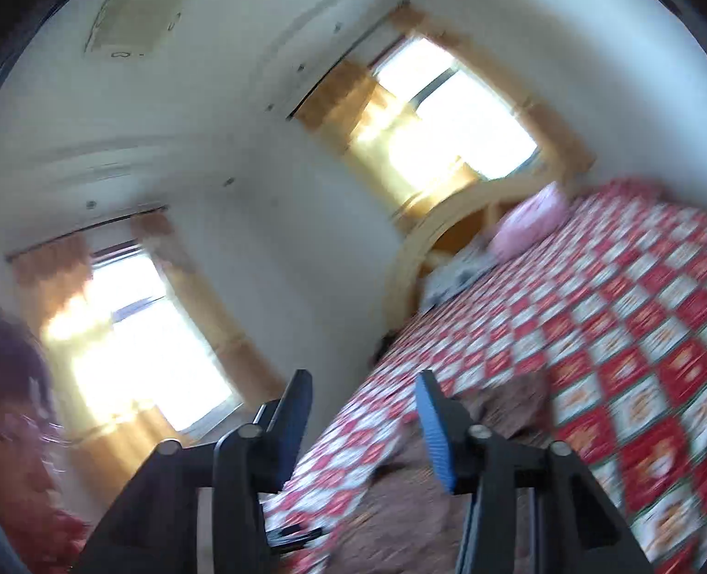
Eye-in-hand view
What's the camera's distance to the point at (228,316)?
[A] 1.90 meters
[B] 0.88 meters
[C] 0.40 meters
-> A
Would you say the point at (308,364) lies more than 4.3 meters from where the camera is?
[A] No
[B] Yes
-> A
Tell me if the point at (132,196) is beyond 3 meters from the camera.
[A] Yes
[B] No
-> B
